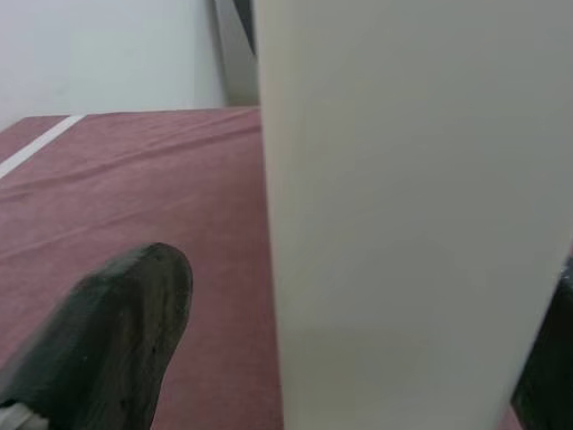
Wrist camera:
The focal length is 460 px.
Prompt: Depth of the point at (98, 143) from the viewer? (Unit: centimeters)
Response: Depth: 58.7 centimeters.

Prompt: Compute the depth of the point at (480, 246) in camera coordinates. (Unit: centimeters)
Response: It's 5.5 centimeters away.

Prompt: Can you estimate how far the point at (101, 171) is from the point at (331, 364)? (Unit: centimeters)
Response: Straight line: 49.9 centimeters.

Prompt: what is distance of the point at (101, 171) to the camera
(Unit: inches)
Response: 20.2 inches from the camera.

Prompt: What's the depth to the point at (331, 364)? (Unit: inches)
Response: Maybe 2.6 inches.

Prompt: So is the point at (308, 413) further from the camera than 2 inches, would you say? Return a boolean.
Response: True

